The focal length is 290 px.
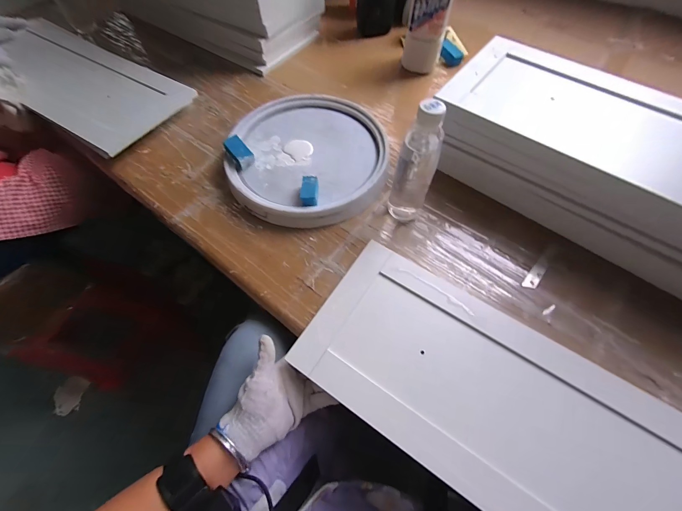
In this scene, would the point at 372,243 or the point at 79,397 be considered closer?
the point at 372,243

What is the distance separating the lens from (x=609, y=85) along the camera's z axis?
0.476m

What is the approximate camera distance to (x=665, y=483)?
31.5 centimetres

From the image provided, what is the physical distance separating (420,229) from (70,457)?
1560 millimetres

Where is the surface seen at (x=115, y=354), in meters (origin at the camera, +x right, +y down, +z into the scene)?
(-0.863, 0.379, 1.096)

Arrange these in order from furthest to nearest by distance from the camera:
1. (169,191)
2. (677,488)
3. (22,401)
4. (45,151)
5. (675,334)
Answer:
(22,401) → (45,151) → (169,191) → (675,334) → (677,488)

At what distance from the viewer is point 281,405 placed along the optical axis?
36.5 cm

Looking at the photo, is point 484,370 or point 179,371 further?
point 179,371

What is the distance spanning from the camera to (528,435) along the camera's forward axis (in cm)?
34.9

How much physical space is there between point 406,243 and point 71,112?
73.4 cm

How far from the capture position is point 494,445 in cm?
34.8

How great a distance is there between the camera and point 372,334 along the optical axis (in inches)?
15.88

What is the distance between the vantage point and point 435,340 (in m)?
0.394

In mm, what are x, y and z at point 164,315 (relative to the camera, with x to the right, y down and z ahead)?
(-755, 257, 1223)

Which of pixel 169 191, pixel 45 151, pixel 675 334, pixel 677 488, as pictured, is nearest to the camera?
pixel 677 488

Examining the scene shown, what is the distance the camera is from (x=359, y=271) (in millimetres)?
429

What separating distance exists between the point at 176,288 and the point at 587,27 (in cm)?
165.0

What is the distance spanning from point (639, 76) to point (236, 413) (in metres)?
1.086

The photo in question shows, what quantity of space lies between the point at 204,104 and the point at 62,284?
2.166ft

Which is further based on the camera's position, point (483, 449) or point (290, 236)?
point (290, 236)

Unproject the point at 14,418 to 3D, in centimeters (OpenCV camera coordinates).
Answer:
(-116.1, 58.0, 101.9)

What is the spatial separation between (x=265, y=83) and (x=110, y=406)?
132.7 cm

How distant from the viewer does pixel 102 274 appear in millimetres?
925
